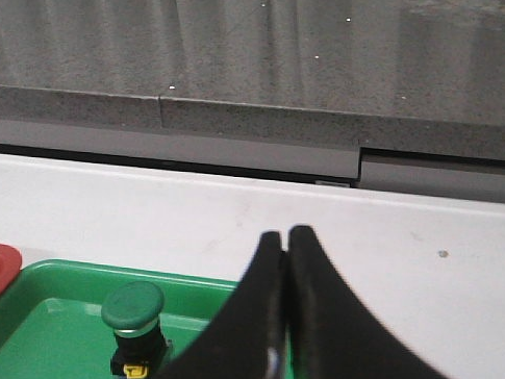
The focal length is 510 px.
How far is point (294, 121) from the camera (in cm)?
54.2
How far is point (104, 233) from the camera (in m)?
0.51
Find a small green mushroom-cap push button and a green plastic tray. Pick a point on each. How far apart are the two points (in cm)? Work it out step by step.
Small green mushroom-cap push button: pixel (131, 310), depth ≈ 32.4 cm
Green plastic tray: pixel (41, 337), depth ≈ 39.8 cm
Gap across the image ≈ 10.2 cm
Depth gap = 39.8 - 32.4 = 7.4 cm
Total distance = sqrt(gap across the image^2 + depth gap^2) = sqrt(10.2^2 + 7.4^2) = 12.6 cm
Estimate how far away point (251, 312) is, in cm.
7.9
